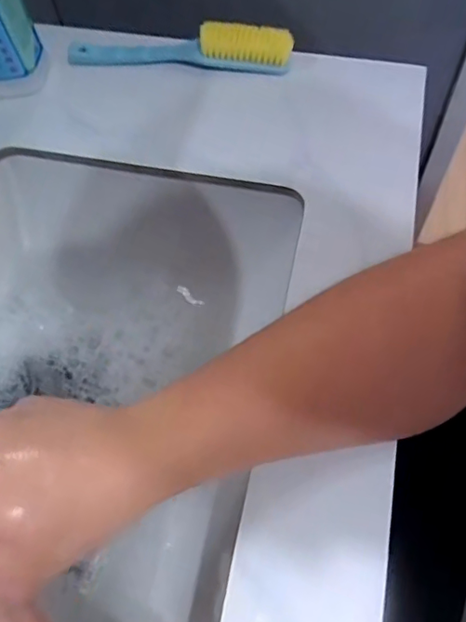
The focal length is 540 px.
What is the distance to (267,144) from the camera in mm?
486

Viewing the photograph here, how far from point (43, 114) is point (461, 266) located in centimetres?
41.2

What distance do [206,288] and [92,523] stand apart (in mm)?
265

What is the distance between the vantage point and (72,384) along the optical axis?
0.498 m

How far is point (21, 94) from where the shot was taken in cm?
53.0

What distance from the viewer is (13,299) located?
1.750ft

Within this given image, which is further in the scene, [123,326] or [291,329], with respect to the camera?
[123,326]

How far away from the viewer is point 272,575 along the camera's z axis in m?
0.336

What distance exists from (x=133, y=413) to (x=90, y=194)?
0.294 metres

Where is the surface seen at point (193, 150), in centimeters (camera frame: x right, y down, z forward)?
(-3.7, -15.0, 49.0)

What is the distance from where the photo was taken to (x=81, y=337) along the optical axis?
51.4cm

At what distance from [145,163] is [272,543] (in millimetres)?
330

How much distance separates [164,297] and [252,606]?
0.280 metres

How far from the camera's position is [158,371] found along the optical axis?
1.637ft

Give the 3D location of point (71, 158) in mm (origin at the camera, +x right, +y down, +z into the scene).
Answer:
(-152, -145, 501)

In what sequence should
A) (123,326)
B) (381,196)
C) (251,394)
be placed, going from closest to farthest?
1. (251,394)
2. (381,196)
3. (123,326)

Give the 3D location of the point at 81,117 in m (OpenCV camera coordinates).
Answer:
(-0.148, -0.190, 0.518)

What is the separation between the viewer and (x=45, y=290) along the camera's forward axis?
1.765ft

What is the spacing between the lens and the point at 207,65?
523mm

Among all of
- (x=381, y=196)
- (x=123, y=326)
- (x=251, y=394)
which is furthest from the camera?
(x=123, y=326)

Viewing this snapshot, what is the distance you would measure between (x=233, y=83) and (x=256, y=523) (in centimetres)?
39.9

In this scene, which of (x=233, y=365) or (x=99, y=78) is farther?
(x=99, y=78)
